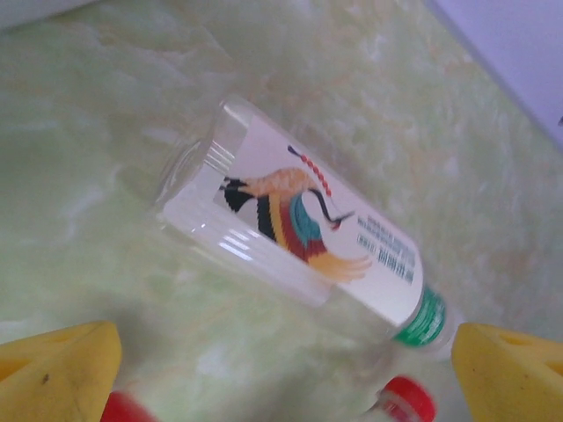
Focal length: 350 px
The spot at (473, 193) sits 314 millimeters from the camera.
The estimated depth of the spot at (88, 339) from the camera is 80 millimeters.
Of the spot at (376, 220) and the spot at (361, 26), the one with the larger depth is the spot at (361, 26).
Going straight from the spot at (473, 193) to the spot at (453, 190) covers 32 millimeters.
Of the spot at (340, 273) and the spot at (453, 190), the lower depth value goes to the spot at (340, 273).
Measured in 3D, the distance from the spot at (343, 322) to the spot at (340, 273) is 97 millimeters.
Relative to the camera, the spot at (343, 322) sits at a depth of 224 millimeters.
